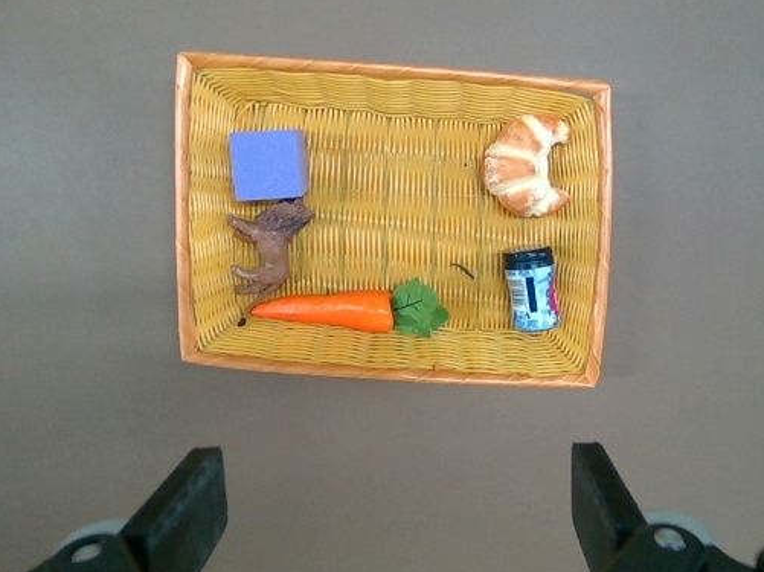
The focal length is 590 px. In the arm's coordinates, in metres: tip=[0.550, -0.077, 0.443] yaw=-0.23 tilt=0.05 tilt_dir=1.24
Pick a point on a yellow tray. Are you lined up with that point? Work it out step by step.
Yellow tray: pixel (389, 70)
Going straight down, the gripper lands at: (423, 269)
Offset right in the image ≈ -0.026 m
Offset up in the image ≈ 0.181 m
Image right, in the arm's axes = (cos(yaw), sin(yaw)) = (cos(-0.23), sin(-0.23)) = (0.974, -0.228)
Image up, in the arm's axes = (-sin(yaw), cos(yaw)) = (0.228, 0.974)
Move = offset right × image right + offset up × image up = -0.026 × (0.974, -0.228) + 0.181 × (0.228, 0.974) = (0.016, 0.182) m
Goal = tip + move = (0.550, -0.077) + (0.016, 0.182) = (0.566, 0.105) m
Distance to move = √(0.016² + 0.182²) = 0.183 m
Lined up (within 0.02 m)? 0.183 ≥ 0.02, so no
